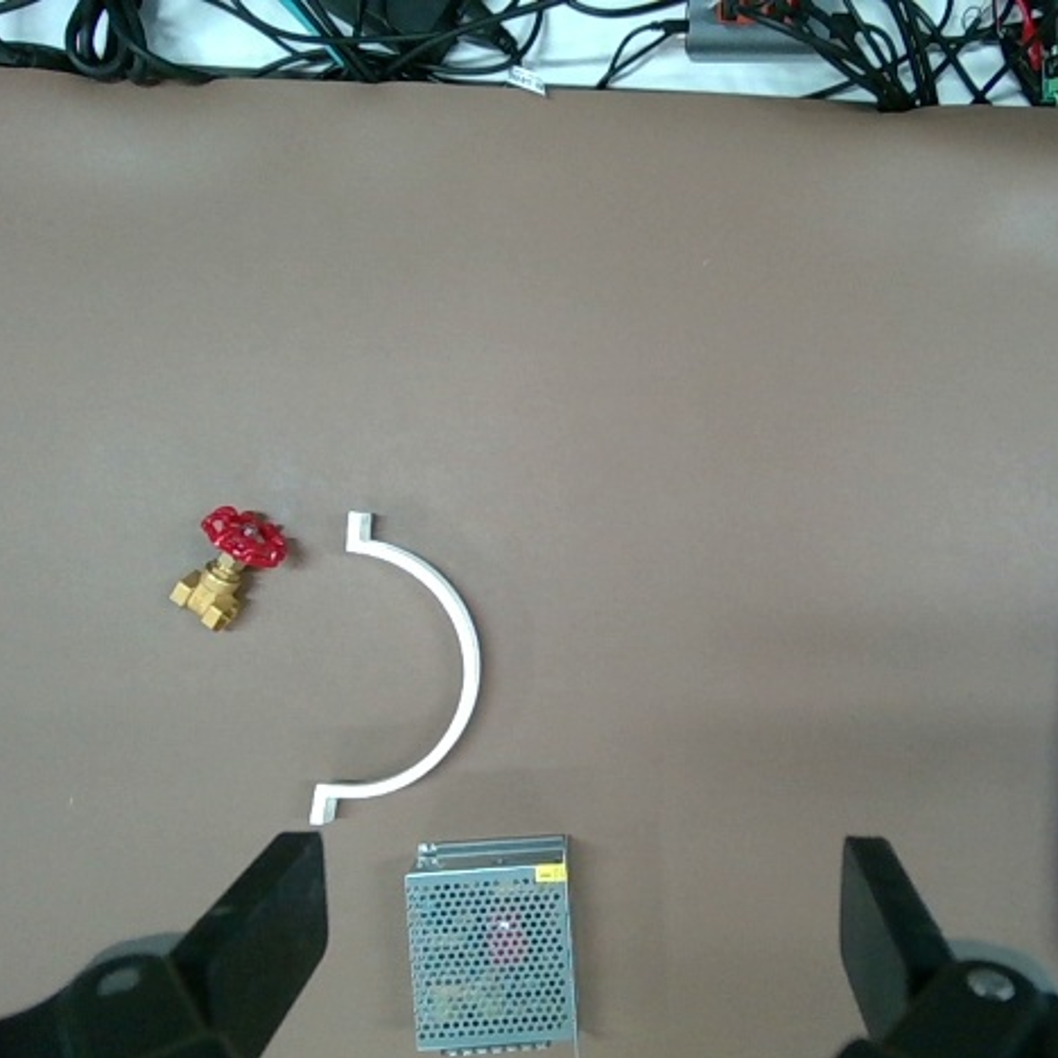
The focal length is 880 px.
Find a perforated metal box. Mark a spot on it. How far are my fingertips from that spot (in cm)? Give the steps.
Where the fingertips would meet: at (583, 883), depth: about 16.4 cm
Perforated metal box: at (487, 903), depth: about 53.3 cm
Forward = object depth - fingertip depth = 53.3 - 16.4 = 36.9 cm
Right of the fingertips: about -8.2 cm
Down from the fingertips: about 15.2 cm
Distance = sqrt(forward^2 + right^2 + down^2) = sqrt(36.9^2 + (-8.2)^2 + 15.2^2) = 40.7 cm
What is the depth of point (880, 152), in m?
0.583
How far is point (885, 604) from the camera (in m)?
0.579
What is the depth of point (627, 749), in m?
0.573
